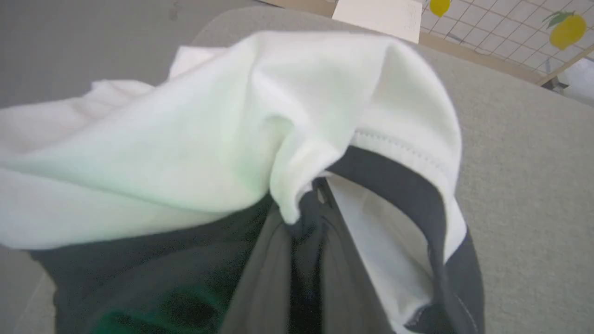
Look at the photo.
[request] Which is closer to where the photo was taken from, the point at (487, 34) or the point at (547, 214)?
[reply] The point at (547, 214).
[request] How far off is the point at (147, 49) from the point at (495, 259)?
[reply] 81.2 cm.
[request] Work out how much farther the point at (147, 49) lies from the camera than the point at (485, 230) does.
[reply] 47.7 cm.
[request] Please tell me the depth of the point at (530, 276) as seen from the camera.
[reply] 13.7 cm.
